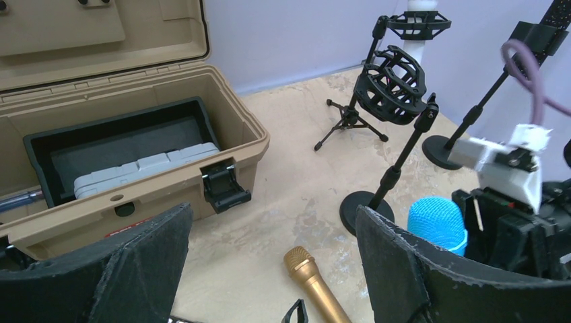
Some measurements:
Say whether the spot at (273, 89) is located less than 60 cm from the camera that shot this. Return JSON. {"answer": false}
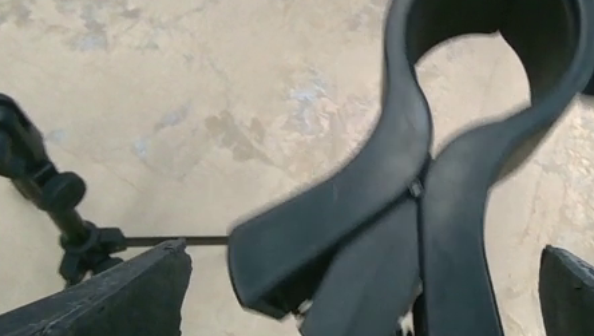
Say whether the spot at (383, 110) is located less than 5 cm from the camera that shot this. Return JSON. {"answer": false}
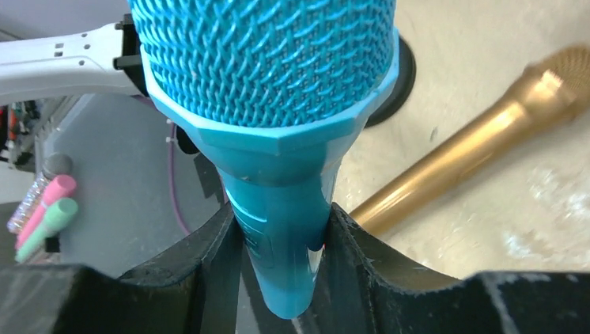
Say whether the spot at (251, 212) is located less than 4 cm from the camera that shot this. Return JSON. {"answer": false}
